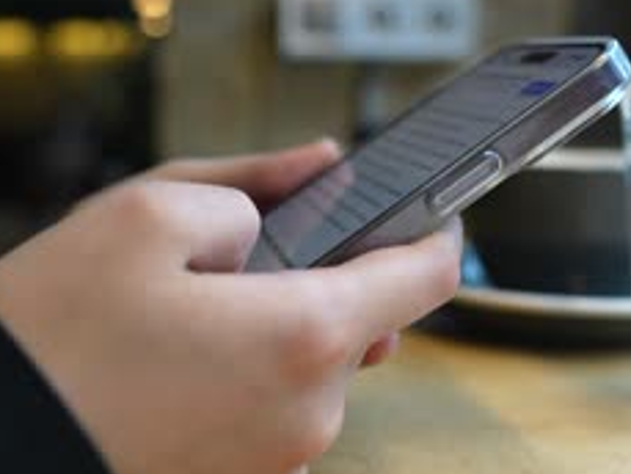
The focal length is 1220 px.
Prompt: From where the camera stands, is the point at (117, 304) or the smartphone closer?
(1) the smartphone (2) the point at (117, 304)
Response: 2

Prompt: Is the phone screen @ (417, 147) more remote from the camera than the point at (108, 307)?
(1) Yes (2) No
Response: 1

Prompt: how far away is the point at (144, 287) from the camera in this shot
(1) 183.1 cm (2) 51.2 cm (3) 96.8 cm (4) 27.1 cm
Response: 4

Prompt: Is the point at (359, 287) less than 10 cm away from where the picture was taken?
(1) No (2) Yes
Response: 1

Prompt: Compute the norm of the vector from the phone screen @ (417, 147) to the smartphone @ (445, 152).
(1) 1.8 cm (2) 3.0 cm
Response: 2

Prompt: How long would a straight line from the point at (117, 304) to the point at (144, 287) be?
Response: 0.7 cm

